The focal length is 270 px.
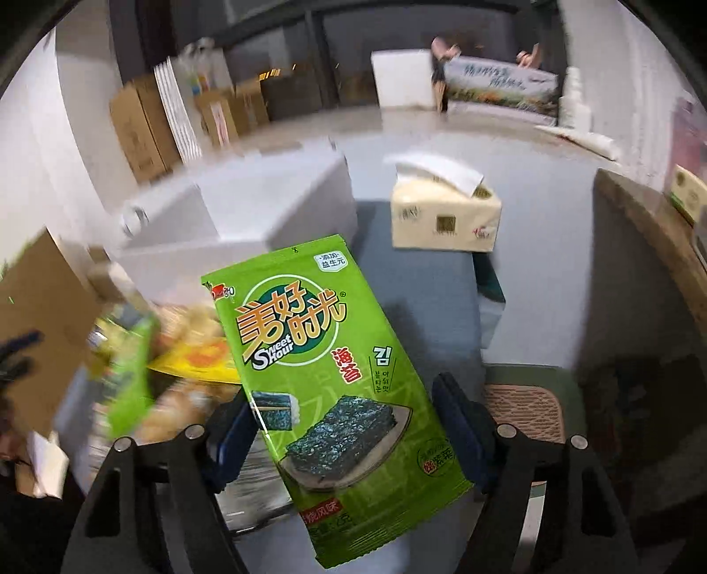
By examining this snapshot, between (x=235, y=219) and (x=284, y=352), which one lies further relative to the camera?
(x=235, y=219)

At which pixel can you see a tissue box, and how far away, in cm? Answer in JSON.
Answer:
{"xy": [446, 217], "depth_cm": 28.9}

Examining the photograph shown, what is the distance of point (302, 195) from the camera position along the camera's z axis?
240 mm

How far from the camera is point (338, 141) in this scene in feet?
1.258

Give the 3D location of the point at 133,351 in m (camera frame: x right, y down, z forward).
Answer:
(-0.244, 0.052, 0.234)

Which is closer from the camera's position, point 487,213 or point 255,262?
point 255,262

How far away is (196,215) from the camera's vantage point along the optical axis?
1.356 feet

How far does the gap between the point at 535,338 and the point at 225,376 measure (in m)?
0.694

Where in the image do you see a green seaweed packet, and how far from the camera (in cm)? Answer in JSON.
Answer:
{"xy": [323, 375], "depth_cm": 11.3}

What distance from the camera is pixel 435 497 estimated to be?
0.091 m

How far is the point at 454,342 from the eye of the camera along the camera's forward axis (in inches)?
9.80

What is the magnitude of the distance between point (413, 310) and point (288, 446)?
0.703 feet

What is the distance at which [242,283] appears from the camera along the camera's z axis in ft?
0.409

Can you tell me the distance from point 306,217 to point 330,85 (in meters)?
0.819

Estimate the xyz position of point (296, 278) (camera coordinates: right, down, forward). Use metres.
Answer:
(-0.025, -0.013, 0.131)

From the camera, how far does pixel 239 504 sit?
130 millimetres

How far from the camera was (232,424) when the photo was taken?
8.2cm

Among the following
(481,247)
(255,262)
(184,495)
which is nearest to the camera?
(184,495)

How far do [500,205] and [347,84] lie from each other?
80.4cm
